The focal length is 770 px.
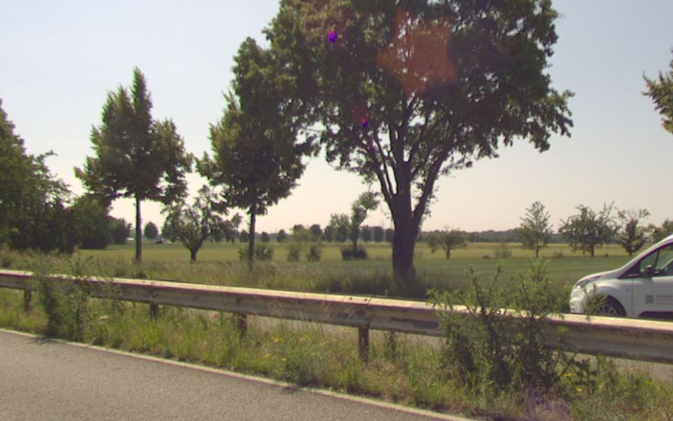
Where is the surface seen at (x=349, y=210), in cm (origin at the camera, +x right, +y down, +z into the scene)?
(140, 4, 7537)

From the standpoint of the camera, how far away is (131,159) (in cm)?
4041

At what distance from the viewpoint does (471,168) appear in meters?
26.5

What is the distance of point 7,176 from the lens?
4920 centimetres

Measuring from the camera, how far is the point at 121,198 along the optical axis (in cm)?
4007

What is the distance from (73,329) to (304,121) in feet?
53.7

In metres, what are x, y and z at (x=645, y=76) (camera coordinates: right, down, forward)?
(8.40, -3.54, 20.29)

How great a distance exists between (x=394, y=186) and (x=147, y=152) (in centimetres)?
1897

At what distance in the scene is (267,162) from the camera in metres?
33.3

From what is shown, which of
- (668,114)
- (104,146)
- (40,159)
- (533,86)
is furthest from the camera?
(40,159)

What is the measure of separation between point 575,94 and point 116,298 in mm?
21565

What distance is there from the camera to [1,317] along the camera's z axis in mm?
12118

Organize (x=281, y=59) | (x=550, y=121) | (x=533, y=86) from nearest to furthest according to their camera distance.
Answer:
(x=533, y=86) → (x=281, y=59) → (x=550, y=121)

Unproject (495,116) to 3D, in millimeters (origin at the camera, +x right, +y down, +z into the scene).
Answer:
(4393, -2508, 20806)

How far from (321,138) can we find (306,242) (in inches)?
1605

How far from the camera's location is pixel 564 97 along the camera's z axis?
2823cm

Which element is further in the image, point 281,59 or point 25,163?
point 25,163

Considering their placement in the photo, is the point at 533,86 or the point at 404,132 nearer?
the point at 533,86

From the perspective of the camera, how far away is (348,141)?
27871 millimetres

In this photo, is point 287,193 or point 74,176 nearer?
point 287,193

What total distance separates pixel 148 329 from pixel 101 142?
1233 inches

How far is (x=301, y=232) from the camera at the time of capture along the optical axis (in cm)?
6951

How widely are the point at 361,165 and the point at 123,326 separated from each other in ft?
52.0
